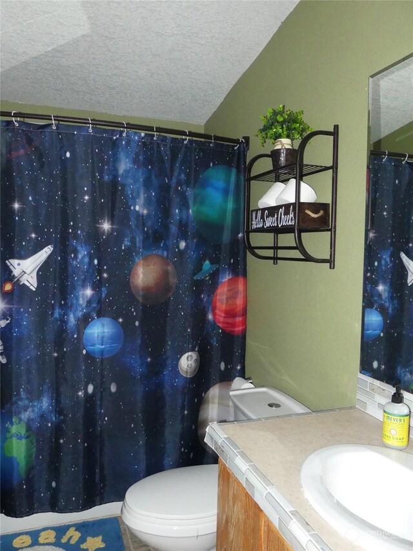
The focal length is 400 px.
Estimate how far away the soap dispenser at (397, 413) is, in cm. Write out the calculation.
Opposite edges: (398, 384), (395, 449)
True size ≈ 16.7 cm
Apparent size = √((398 - 395)² + (449 - 384)²) = 65 px
Distance = focal length · true size / apparent size = 400 · 16.7 / 65 = 102.8 cm
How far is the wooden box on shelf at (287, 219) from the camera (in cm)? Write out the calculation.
Opposite edges: (250, 219), (330, 215)
True size ≈ 28.5 cm
Apparent size = √((330 - 250)² + (219 - 215)²) = 80 px
Distance = focal length · true size / apparent size = 400 · 28.5 / 80 = 142.5 cm
